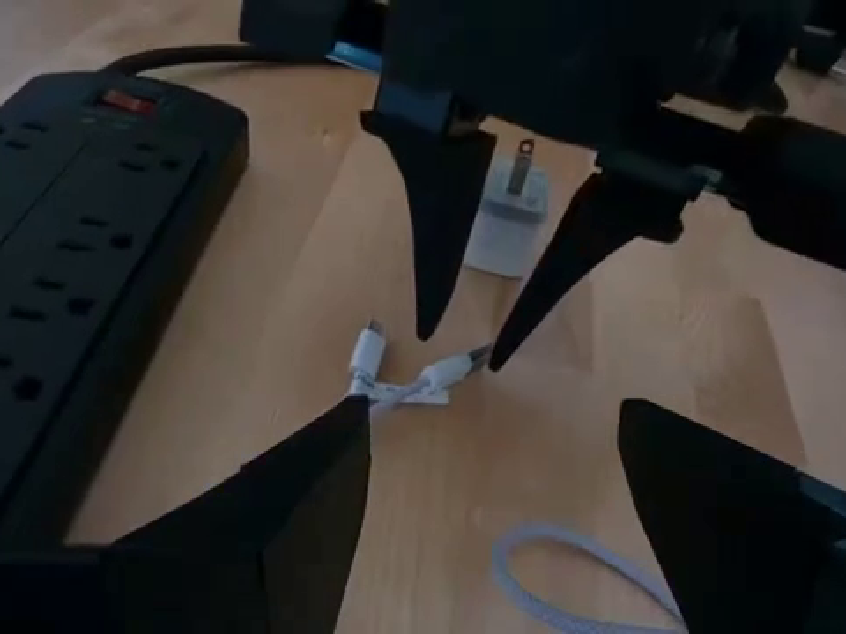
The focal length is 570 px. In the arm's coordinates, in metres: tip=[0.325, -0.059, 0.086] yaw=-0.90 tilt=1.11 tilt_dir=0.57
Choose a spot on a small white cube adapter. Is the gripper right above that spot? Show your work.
Small white cube adapter: pixel (510, 219)
Spot straight below the gripper: (417, 571)
Gap right in the image ≈ 0.028 m
Gap up in the image ≈ 0.128 m
Image right, in the arm's axes = (cos(yaw), sin(yaw)) = (cos(-0.90), sin(-0.90)) = (0.622, -0.783)
Image up, in the arm's axes = (-sin(yaw), cos(yaw)) = (0.783, 0.622)
Move = gap right × image right + gap up × image up = 0.028 × (0.622, -0.783) + 0.128 × (0.783, 0.622) = (0.118, 0.058) m
New position = tip + move = (0.325, -0.059) + (0.118, 0.058) = (0.443, -0.001) m
Length of the move = √(0.118² + 0.058²) = 0.131 m
Lined up (within 0.02 m)? 0.131 ≥ 0.02, so no
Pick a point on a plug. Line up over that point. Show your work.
Plug: pixel (469, 363)
Spot straight below the gripper: (417, 571)
Gap right in the image ≈ 0.016 m
Gap up in the image ≈ 0.075 m
Image right, in the arm's axes = (cos(yaw), sin(yaw)) = (cos(-0.90), sin(-0.90)) = (0.622, -0.783)
Image up, in the arm's axes = (-sin(yaw), cos(yaw)) = (0.783, 0.622)
Move = gap right × image right + gap up × image up = 0.016 × (0.622, -0.783) + 0.075 × (0.783, 0.622) = (0.069, 0.034) m
New position = tip + move = (0.325, -0.059) + (0.069, 0.034) = (0.394, -0.025) m
Length of the move = √(0.069² + 0.034²) = 0.077 m
Already lined up (within 0.02 m)? 0.077 ≥ 0.02, so no
